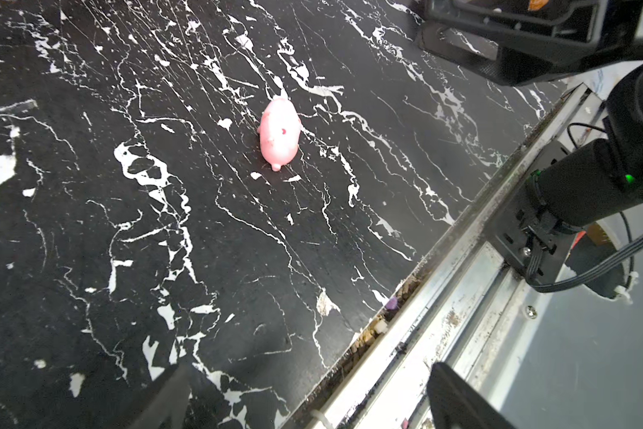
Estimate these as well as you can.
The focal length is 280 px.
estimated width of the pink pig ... 3.1 centimeters
